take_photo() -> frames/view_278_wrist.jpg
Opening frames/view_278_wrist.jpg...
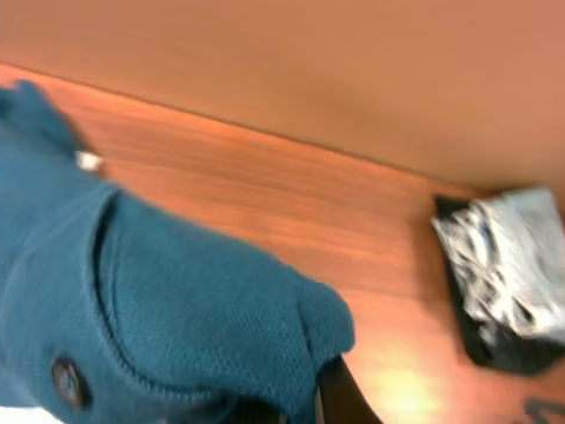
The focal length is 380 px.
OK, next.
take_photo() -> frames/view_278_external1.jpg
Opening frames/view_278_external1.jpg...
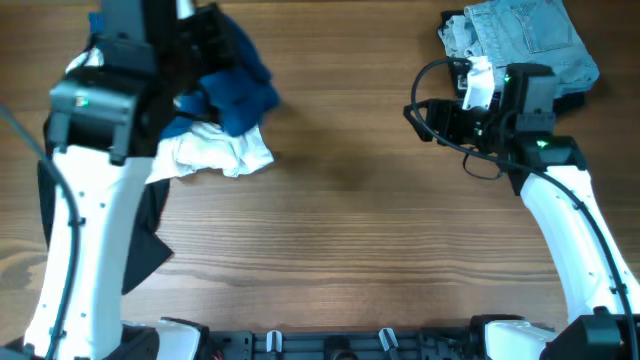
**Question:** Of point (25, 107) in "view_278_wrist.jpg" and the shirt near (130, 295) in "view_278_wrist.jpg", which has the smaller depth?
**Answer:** shirt near (130, 295) in "view_278_wrist.jpg"

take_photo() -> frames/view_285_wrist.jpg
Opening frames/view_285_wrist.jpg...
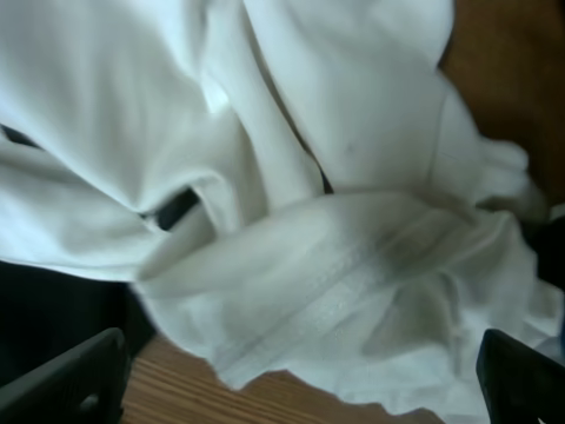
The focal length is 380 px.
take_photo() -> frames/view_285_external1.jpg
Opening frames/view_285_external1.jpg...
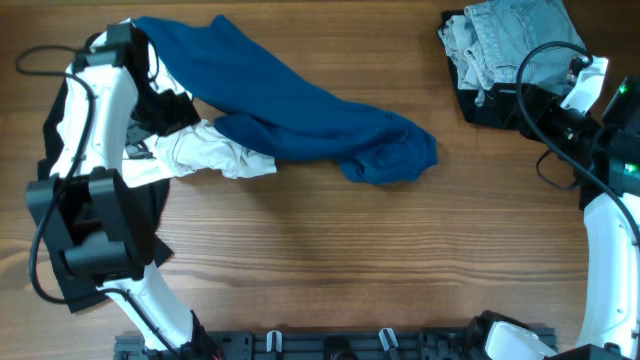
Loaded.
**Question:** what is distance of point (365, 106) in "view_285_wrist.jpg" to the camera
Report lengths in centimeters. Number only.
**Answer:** 13.8

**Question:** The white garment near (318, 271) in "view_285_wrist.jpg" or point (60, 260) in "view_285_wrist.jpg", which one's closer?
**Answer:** white garment near (318, 271) in "view_285_wrist.jpg"

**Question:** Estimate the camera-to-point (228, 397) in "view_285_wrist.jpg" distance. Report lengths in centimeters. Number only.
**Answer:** 22.3

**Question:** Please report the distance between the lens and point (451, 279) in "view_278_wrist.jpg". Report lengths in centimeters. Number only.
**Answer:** 60.2

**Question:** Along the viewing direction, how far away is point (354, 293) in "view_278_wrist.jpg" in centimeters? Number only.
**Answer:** 54.6

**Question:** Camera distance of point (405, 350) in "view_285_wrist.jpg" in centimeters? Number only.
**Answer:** 13.4

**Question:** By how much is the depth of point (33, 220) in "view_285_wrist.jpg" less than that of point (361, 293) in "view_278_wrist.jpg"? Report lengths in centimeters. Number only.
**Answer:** 40.7

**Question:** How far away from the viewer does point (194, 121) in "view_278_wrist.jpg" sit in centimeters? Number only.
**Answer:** 57.1

